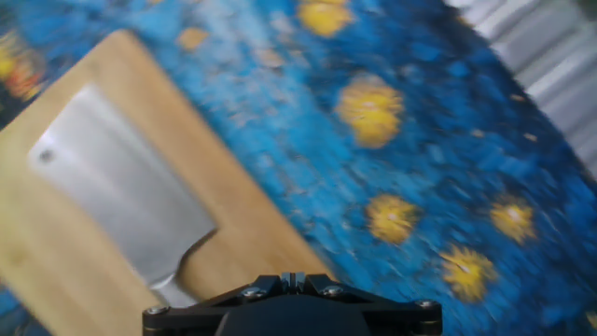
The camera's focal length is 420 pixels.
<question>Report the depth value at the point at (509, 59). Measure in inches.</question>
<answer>The camera is 15.7 inches from the point at (509, 59).</answer>
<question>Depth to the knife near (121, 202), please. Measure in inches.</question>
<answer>Estimated at 15.3 inches.</answer>
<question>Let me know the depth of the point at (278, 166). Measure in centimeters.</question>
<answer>40.5 centimeters or so.</answer>
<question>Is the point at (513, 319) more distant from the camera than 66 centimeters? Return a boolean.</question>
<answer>False</answer>
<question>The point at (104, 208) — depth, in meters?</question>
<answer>Estimated at 0.389 meters.</answer>
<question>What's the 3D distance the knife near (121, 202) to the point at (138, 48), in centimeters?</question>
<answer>roughly 14.0 centimeters</answer>
